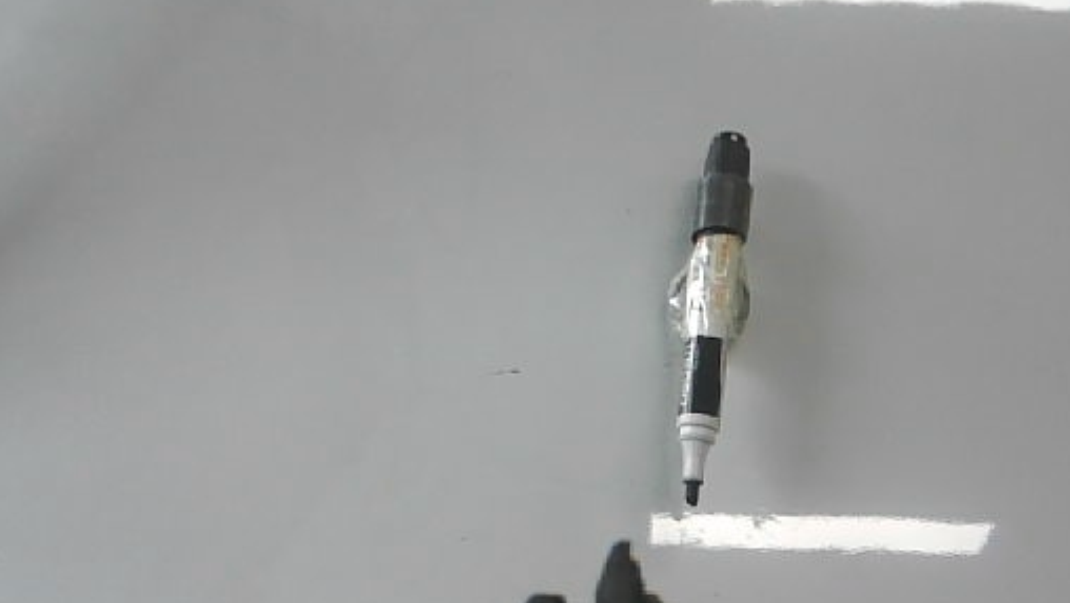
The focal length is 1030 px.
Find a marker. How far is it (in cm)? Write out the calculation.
Pixel: (706, 313)
Endpoints: (705, 475), (712, 138)
Size in pixels = √((712 − 705)² + (475 − 138)²) = 337 px
Physical size ≈ 12.6 cm
Depth = focal length × physical size / size in pixels = 1030 × 12.6 / 337 = 38.5 cm
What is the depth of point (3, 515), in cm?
36.8
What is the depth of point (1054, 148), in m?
0.398
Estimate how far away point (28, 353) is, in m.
0.380
